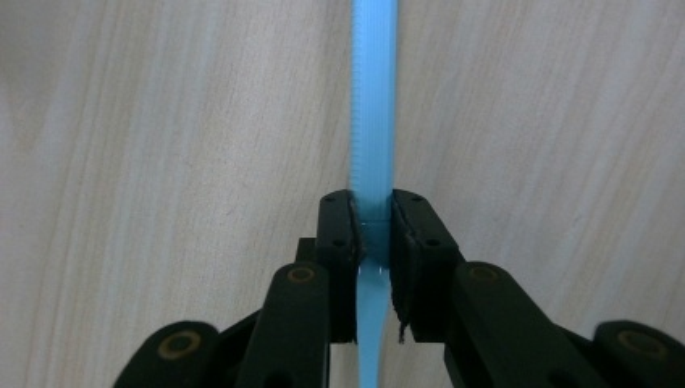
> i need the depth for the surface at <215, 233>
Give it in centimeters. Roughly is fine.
12
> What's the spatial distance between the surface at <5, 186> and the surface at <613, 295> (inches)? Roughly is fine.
8
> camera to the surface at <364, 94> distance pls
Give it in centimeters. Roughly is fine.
8
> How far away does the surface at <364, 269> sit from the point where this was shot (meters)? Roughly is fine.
0.09
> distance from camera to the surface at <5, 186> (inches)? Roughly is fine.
5
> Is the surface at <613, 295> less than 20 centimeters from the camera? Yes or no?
yes
